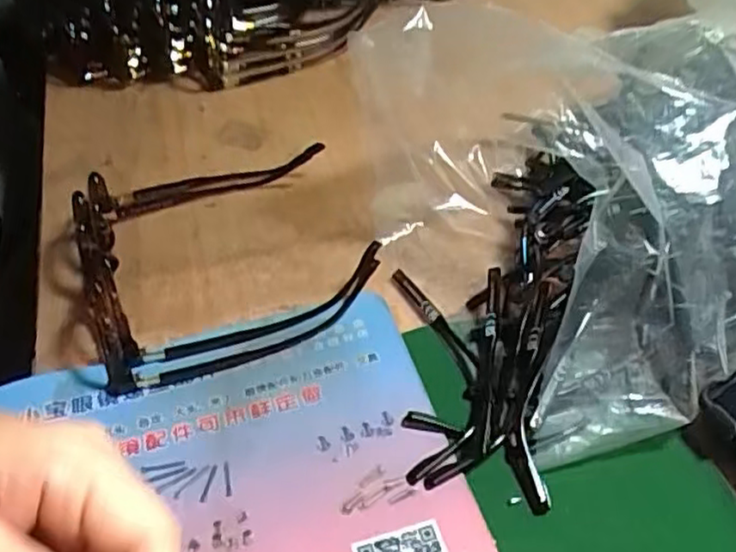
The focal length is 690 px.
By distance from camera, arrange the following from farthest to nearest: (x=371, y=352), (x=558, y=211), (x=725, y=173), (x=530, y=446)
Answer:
(x=558, y=211)
(x=371, y=352)
(x=530, y=446)
(x=725, y=173)

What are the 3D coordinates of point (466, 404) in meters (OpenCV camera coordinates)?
(0.050, 0.065, 0.348)

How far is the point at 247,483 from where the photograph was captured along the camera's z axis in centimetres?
32.3

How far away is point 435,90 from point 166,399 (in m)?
0.256

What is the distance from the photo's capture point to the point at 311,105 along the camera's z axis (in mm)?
525

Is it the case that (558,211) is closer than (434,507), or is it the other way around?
(434,507)

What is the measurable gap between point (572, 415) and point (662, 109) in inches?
5.88

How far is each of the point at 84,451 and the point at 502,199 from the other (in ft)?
1.050

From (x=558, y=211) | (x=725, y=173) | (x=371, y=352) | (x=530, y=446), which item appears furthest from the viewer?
(x=558, y=211)

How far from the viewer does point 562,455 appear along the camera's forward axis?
329mm

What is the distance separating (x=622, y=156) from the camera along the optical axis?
319mm

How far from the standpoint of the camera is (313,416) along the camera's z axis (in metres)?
0.345

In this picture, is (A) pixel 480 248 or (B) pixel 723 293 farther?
(A) pixel 480 248

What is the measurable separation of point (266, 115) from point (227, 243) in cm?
13.8

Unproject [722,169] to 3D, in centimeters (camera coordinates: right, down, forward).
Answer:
(15.6, -4.7, 30.1)

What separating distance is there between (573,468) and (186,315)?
0.230m

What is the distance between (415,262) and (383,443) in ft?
0.410

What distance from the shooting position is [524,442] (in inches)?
13.09

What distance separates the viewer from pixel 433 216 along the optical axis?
440 mm

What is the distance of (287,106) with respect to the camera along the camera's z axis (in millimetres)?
525

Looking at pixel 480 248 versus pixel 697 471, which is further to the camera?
pixel 480 248

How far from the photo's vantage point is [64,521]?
0.642 ft

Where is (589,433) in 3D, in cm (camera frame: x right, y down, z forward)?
(10.8, 7.7, 33.3)
